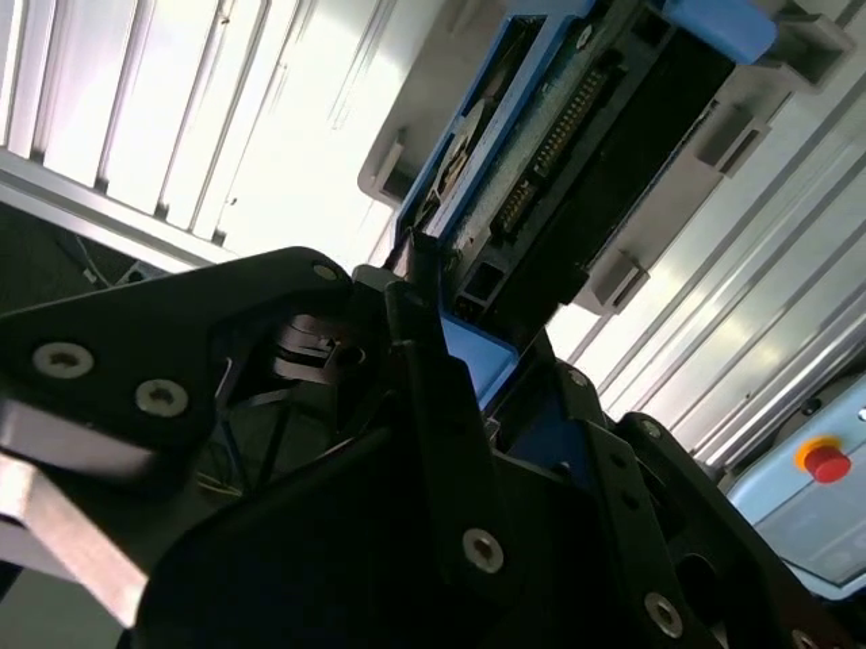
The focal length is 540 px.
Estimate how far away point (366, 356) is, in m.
0.12
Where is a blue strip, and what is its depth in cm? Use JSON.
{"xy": [735, 27], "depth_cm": 9.9}
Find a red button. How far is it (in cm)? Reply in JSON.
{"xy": [828, 465], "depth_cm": 41.3}
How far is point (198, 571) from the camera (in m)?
0.06
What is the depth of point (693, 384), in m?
0.45
